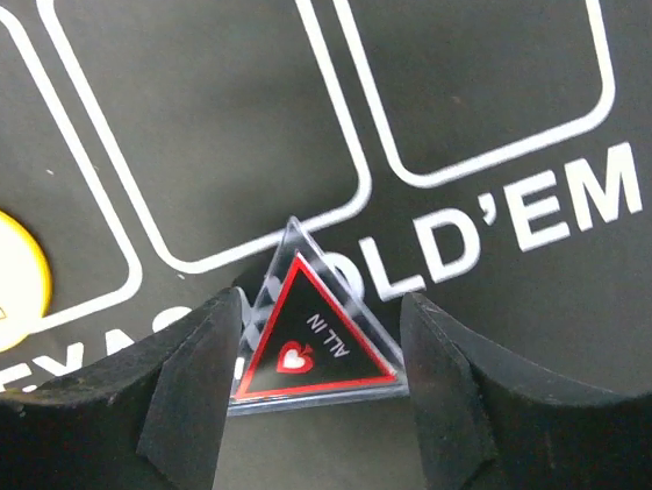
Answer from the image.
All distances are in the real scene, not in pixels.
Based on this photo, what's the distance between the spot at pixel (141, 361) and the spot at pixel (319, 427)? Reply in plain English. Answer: They're about 9.4 centimeters apart.
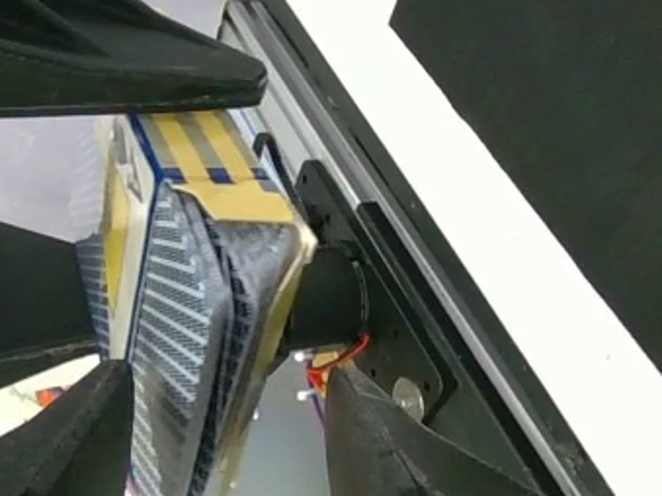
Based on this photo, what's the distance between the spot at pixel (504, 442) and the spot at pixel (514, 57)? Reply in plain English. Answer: They're about 19.1 centimeters apart.
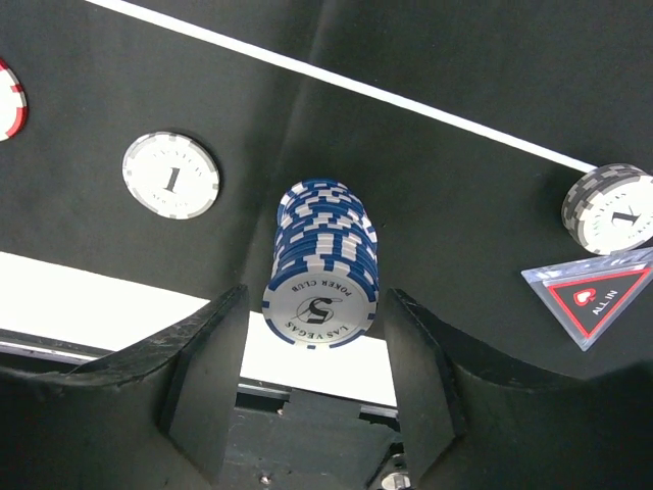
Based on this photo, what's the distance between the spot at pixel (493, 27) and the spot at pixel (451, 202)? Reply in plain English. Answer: They're about 7.5 centimeters apart.
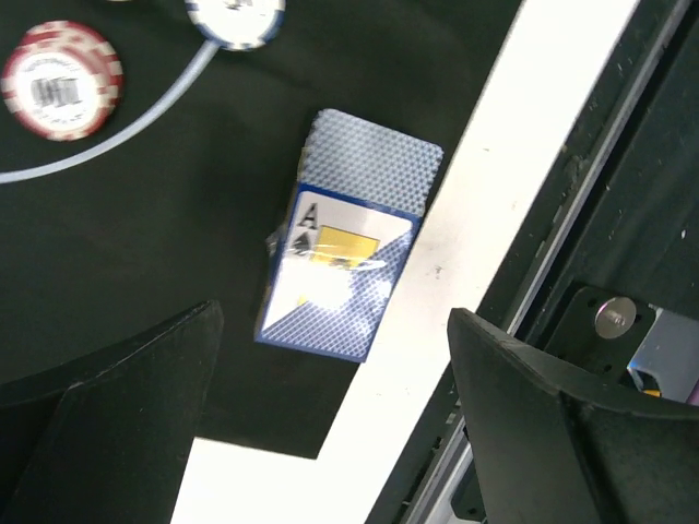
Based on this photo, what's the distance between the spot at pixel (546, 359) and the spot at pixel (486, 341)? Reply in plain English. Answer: They're about 1.7 centimeters apart.
